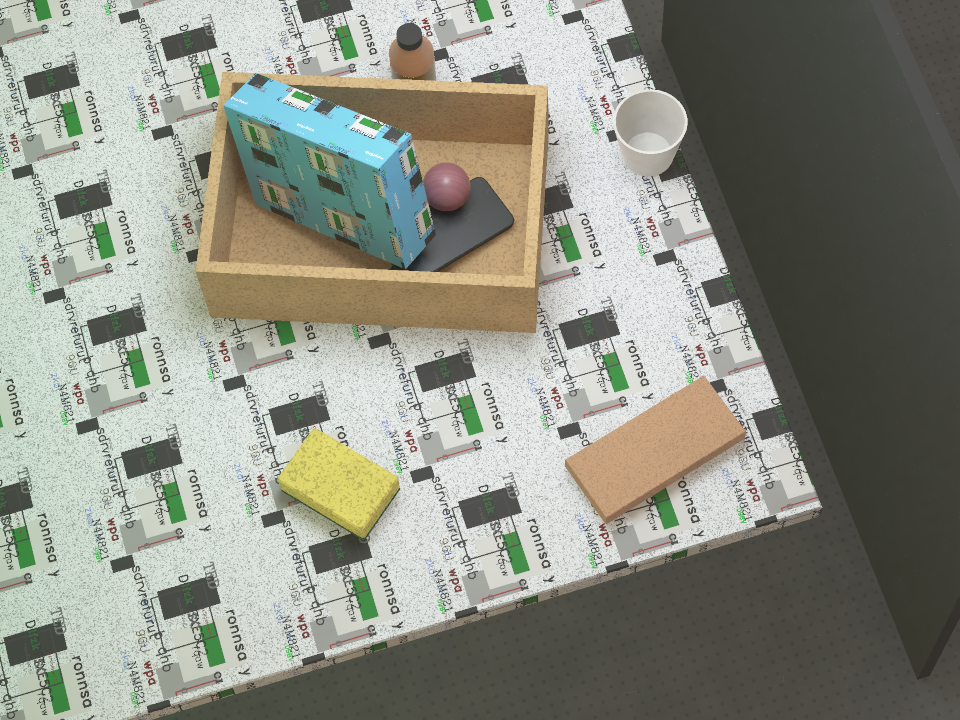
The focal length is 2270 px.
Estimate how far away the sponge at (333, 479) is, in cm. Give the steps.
True size ≈ 12.0 cm
Opposite edges: (293, 456), (384, 510)
Apparent size = √((384 − 293)² + (510 − 456)²) = 106 px
Distance = focal length × true size ÷ apparent size = 2270 × 12.0 ÷ 106 = 257.0 cm
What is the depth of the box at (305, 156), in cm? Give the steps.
True size ≈ 25.0 cm
Opposite edges: (229, 124), (429, 210)
Apparent size = √((429 − 229)² + (210 − 124)²) = 218 px
Distance = focal length × true size ÷ apparent size = 2270 × 25.0 ÷ 218 = 260.3 cm
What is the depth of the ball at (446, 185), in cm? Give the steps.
True size ≈ 5.4 cm
Opposite edges: (441, 163), (453, 209)
Apparent size = √((453 − 441)² + (209 − 163)²) = 48 px
Distance = focal length × true size ÷ apparent size = 2270 × 5.4 ÷ 48 = 255.4 cm
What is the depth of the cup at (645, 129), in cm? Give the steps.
True size ≈ 9.7 cm
Opposite edges: (629, 167), (663, 92)
Apparent size = √((663 − 629)² + (167 − 92)²) = 82 px
Distance = focal length × true size ÷ apparent size = 2270 × 9.7 ÷ 82 = 268.5 cm
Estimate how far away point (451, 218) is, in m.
2.662
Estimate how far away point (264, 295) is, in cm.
258.4
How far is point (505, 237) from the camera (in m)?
2.675
